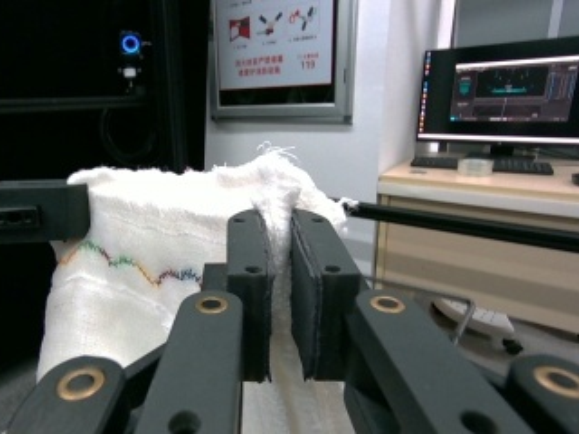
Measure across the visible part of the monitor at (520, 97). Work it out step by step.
True size ~ 35.9 cm
Edge pixels: (517, 41), (523, 144)
Apparent size = sqrt((523 - 517)**2 + (144 - 41)**2) = 103 px
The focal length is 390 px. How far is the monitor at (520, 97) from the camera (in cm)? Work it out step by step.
Depth = focal length * true size / apparent size = 390 * 35.9 / 103 = 135.9 cm
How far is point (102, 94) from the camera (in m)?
1.40
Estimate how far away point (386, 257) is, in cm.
145.9
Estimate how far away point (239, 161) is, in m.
1.68
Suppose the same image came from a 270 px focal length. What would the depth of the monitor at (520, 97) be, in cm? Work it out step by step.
Depth = focal length * true size / apparent size = 270 * 35.9 / 103 = 94.1 cm
